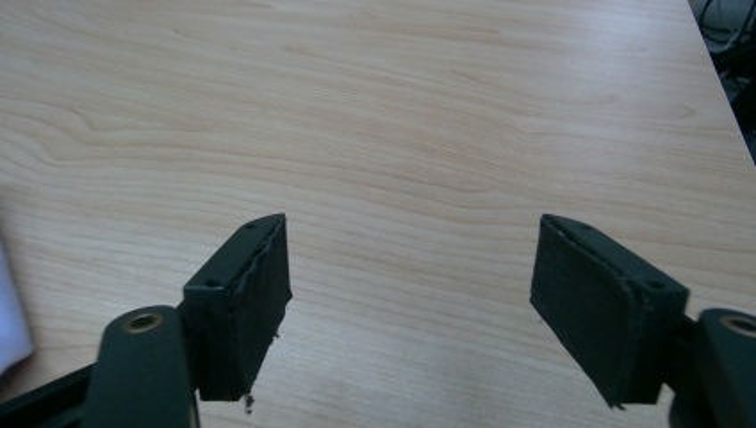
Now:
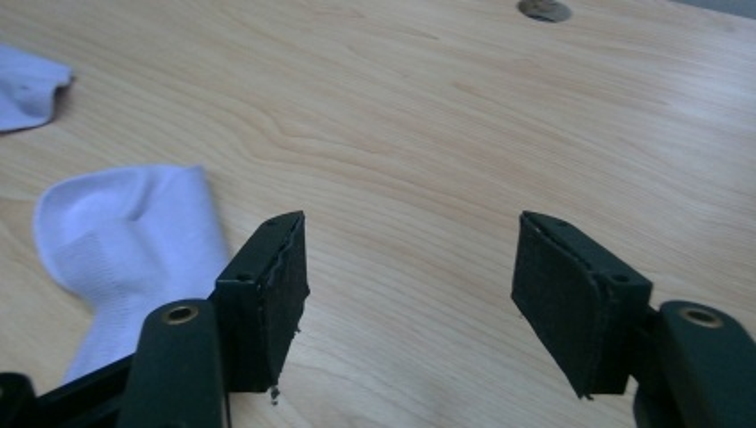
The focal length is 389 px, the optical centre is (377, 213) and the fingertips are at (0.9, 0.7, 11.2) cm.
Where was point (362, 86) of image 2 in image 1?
[186, 66]
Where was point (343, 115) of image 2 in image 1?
[162, 99]
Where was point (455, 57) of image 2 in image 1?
[288, 22]
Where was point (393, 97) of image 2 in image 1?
[219, 71]
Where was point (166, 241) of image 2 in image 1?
out of view
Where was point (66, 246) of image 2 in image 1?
out of view
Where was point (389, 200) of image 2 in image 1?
[208, 175]
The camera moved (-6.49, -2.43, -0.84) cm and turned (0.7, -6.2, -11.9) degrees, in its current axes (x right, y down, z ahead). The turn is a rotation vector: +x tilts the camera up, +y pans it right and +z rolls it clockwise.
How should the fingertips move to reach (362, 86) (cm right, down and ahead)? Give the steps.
Same point in image 1: (186, 66)
Lens distortion: small
With the camera's turn undone = (186, 66) rotated by (-0.7, 6.2, 11.9) degrees = (268, 47)
Shift in x = 268 - 362 = -94 px
Pixels from centre = 268 - 377 = -109 px
Depth = (focal length * move right - pixels from centre * move ahead) / shift = (389 * (-6.49) - (-109) * (-0.84)) / (-94) = (-2524.61 - 91.56) / (-94) = -2616.17 / (-94) = 27.8 cm
Right of the camera = (x - centre x) * depth / focal length = (362 - 377) * 27.8 / 389 = -1.1 cm
Down from the camera = (y - centre y) * depth / focal length = (86 - 213) * 27.8 / 389 = -9.1 cm
From the fingertips = (right, down, depth) - fingertips = (-1.1, -9.1, 27.8) - (0.9, 0.7, 11.2) = (-2.0, -9.8, 16.6) cm
Is that point where the fingertips would close? no
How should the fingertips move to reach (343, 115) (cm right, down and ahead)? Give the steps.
Same point in image 1: (162, 99)
Lens distortion: small
With the camera's turn undone = (162, 99) rotated by (-0.7, 6.2, 11.9) degrees = (240, 74)
Shift in x = 240 - 343 = -103 px
Pixels from centre = 240 - 377 = -137 px
Depth = (focal length * move right - pixels from centre * move ahead) / shift = (389 * (-6.49) - (-137) * (-0.84)) / (-103) = (-2524.61 - 115.08) / (-103) = -2639.69 / (-103) = 25.6 cm
Right of the camera = (x - centre x) * depth / focal length = (343 - 377) * 25.6 / 389 = -2.2 cm
Down from the camera = (y - centre y) * depth / focal length = (115 - 213) * 25.6 / 389 = -6.4 cm
From the fingertips = (right, down, depth) - fingertips = (-2.2, -6.4, 25.6) - (0.9, 0.7, 11.2) = (-3.1, -7.1, 14.4) cm
Is that point where the fingertips would close? no
